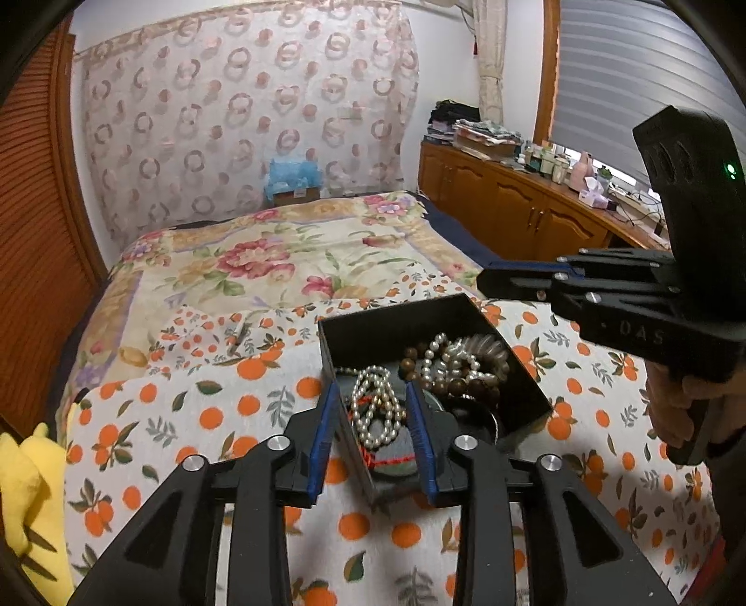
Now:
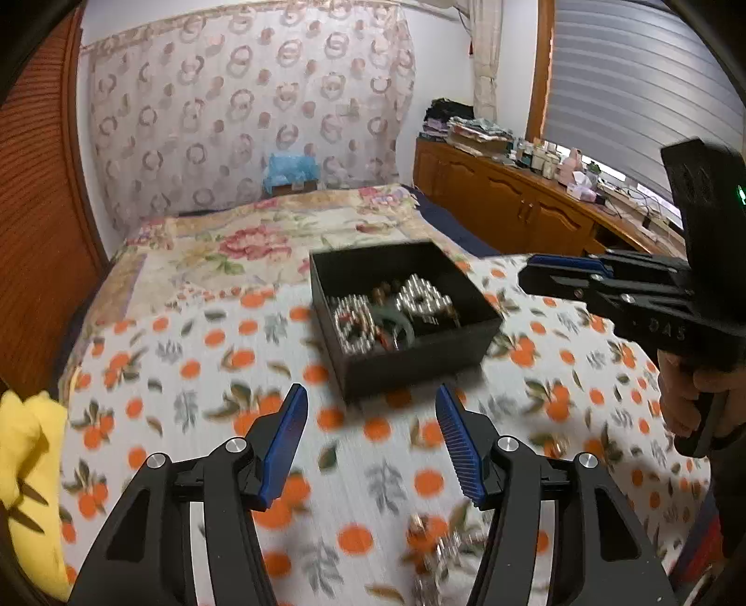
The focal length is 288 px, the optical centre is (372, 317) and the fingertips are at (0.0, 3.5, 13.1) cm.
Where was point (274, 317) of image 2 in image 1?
[279, 392]
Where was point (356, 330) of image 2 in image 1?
[379, 415]
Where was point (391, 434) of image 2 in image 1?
[422, 539]
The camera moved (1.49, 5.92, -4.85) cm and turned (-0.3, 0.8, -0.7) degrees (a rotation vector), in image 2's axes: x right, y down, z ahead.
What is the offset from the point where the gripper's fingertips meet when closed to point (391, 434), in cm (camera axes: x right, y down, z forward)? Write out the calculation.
In image 1: (422, 539)
Lens distortion: too large to triangulate
Depth ≈ 19.2 cm
Right of the camera ≈ 1.4 cm
Down from the camera ≈ 8.4 cm
From the fingertips = (right, down, depth) − fingertips = (1.4, 8.4, 19.2) − (0.0, 3.5, 13.1) = (1.4, 4.9, 6.1) cm
Between the fingers? no
